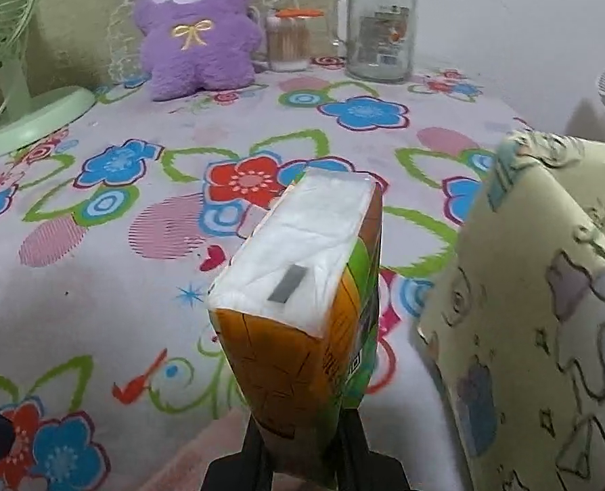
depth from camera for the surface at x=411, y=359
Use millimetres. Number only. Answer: 162
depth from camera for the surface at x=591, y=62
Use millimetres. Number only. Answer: 562
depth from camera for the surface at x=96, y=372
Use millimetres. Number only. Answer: 160
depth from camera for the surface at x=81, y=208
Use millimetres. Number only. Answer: 265
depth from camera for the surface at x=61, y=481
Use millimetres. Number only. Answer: 120
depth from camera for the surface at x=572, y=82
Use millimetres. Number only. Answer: 590
